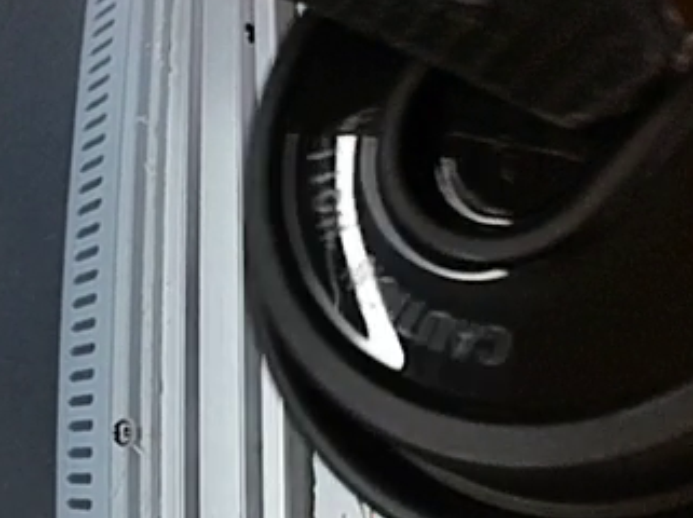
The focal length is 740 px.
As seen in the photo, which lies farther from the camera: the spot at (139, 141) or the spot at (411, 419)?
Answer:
The spot at (139, 141).
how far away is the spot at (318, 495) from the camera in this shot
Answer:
~22 centimeters.
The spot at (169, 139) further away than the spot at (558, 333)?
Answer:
Yes.
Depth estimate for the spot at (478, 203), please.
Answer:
~7 centimeters.
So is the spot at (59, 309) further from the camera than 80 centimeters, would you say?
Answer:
No.
